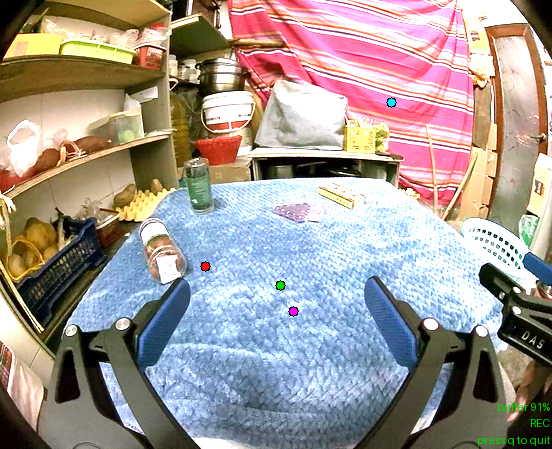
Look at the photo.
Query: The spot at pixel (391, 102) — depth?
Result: 111.9 cm from the camera.
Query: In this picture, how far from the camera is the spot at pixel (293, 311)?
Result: I'd estimate 23.2 cm.
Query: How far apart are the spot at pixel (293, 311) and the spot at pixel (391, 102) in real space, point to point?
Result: Roughly 146.4 cm in a straight line.
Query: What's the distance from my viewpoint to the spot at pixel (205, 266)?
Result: 31.5 cm or so.
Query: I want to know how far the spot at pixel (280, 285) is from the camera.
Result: I'd estimate 27.5 cm.
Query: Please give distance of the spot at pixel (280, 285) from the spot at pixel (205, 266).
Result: That's roughly 12.4 cm.
